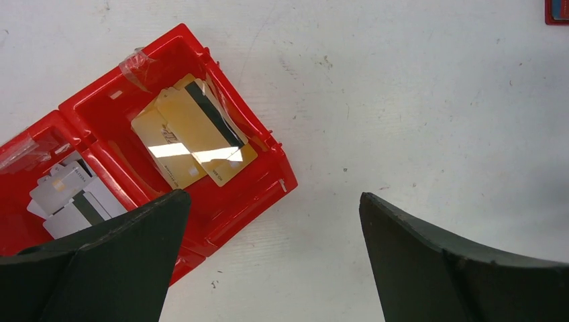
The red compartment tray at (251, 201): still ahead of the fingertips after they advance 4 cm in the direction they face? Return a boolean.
True
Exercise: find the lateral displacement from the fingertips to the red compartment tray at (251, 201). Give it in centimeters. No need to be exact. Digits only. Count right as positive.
-3
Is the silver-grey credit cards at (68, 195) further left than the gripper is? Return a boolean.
True
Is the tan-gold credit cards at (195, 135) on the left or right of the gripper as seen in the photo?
left
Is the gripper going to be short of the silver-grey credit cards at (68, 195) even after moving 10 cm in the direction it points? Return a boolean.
False
